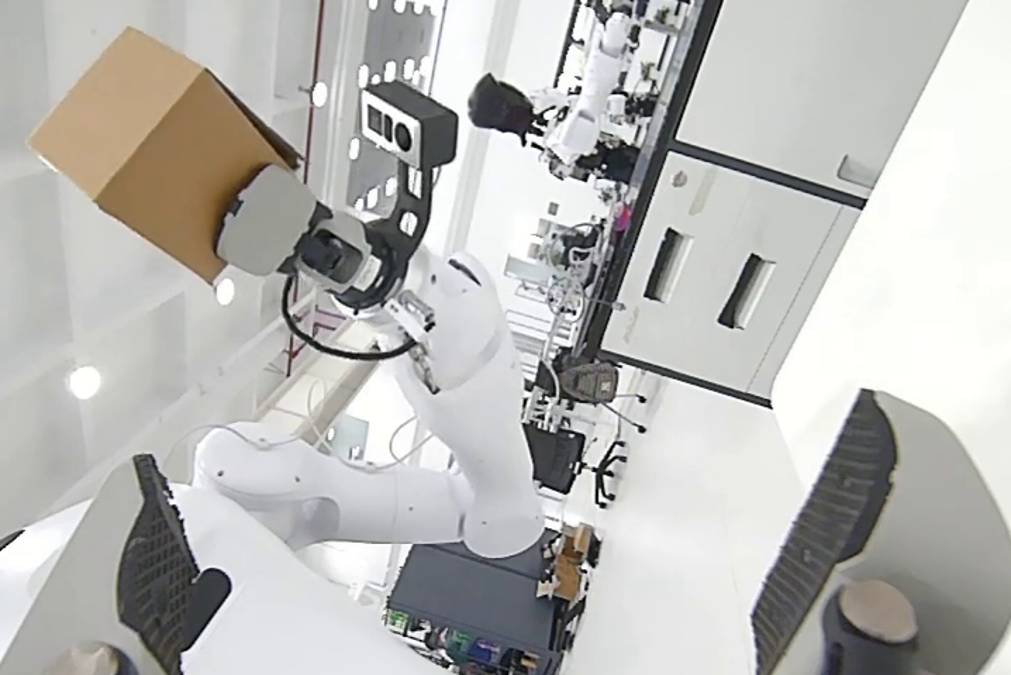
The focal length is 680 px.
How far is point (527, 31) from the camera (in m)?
6.246
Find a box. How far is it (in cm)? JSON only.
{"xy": [151, 134], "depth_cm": 30.4}
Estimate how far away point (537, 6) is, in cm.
616.5
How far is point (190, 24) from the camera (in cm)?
463.2
